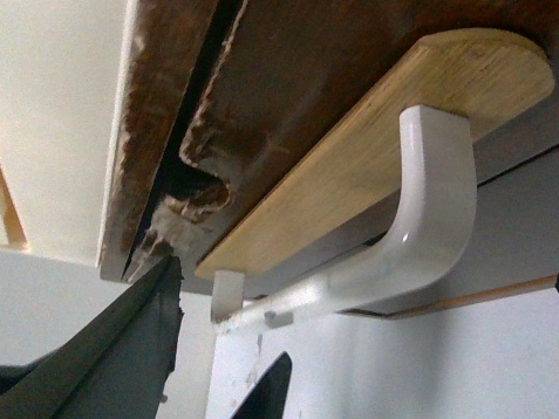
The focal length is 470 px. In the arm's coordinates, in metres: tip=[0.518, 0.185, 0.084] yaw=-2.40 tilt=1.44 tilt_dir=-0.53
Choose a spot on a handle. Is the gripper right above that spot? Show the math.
Handle: pixel (437, 207)
Going straight down, the gripper lands at: (349, 258)
Gap right in the image ≈ 0.026 m
Gap up in the image ≈ -0.002 m
Image right, in the arm's axes = (cos(yaw), sin(yaw)) = (cos(-2.40), sin(-2.40)) = (-0.737, -0.675)
Image up, in the arm's axes = (-sin(yaw), cos(yaw)) = (0.675, -0.737)
Move = gap right * image right + gap up * image up = 0.026 * (-0.737, -0.675) + (-0.002) * (0.675, -0.737) = (-0.021, -0.016) m
Target = tip + move = (0.518, 0.185) + (-0.021, -0.016) = (0.497, 0.169) m
Distance to move = sqrt((-0.021)^2 + (-0.016)^2) = 0.026 m
Lined up (within 0.02 m)? 0.026 >= 0.02, so no
